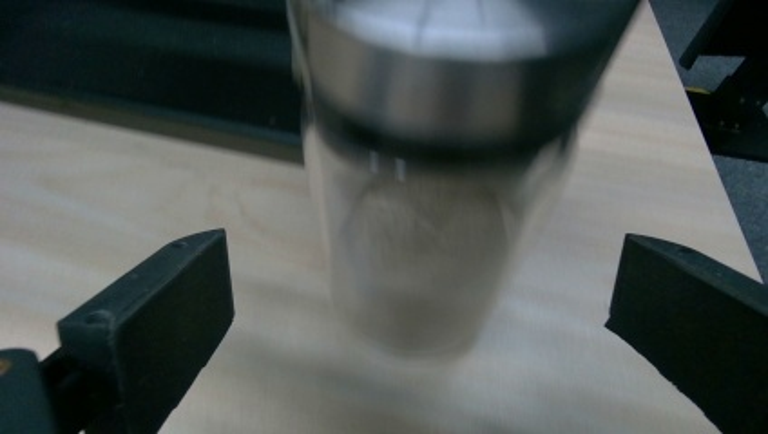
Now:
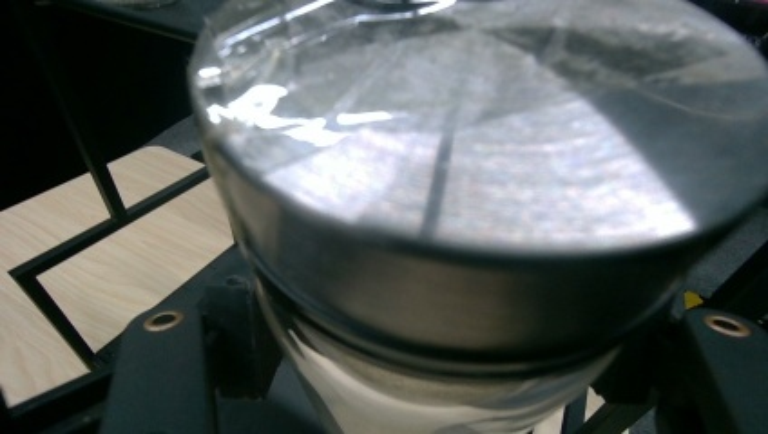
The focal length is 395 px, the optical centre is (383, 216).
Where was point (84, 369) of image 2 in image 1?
out of view
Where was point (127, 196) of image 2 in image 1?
out of view
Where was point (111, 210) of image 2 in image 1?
out of view
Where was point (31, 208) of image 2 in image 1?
out of view
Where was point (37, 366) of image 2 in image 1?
out of view
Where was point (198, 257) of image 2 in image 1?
out of view
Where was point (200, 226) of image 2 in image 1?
out of view
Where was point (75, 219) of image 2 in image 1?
out of view
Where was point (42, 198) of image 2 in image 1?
out of view
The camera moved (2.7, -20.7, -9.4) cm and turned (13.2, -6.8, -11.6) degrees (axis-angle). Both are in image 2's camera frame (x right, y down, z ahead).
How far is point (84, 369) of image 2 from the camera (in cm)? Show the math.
Match in image 1: out of view, so can't triangulate
Depth: about 35.9 cm
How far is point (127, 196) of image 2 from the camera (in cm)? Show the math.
Match in image 1: out of view, so can't triangulate
Depth: about 55.8 cm
